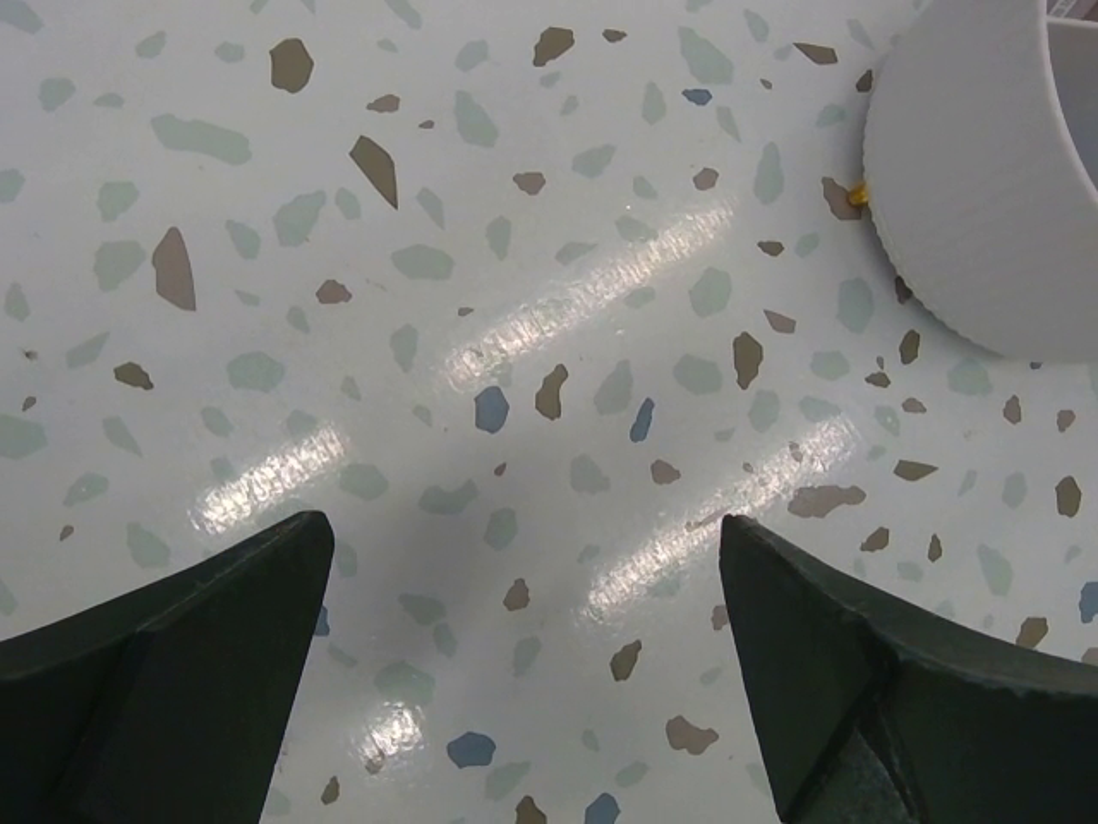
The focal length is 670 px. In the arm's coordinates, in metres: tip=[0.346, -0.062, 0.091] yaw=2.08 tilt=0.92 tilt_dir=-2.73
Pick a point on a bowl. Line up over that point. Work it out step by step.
Bowl: pixel (995, 172)
Where the gripper would land: (502, 507)
Gap right in the picture ≈ 0.130 m
Gap up in the picture ≈ 0.093 m
Picture right, in the arm's axes = (cos(yaw), sin(yaw)) = (cos(2.08), sin(2.08)) = (-0.487, 0.873)
Picture up, in the arm's axes = (-sin(yaw), cos(yaw)) = (-0.873, -0.487)
Move = gap right · picture right + gap up · picture up = 0.130 · (-0.487, 0.873) + 0.093 · (-0.873, -0.487) = (-0.144, 0.068) m
Target = tip + move = (0.346, -0.062) + (-0.144, 0.068) = (0.202, 0.006) m
Length of the move = √((-0.144)² + 0.068²) = 0.159 m
Lined up before the move (within 0.02 m)? 0.159 ≥ 0.02, so no
